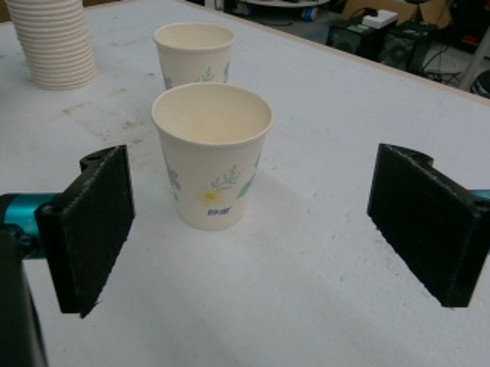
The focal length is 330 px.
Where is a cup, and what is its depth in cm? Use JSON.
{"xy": [212, 118], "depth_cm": 23.1}
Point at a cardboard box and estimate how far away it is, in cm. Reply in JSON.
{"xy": [429, 14], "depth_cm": 215.9}
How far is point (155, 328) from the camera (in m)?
0.180
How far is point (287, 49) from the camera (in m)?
0.491
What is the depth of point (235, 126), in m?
0.229
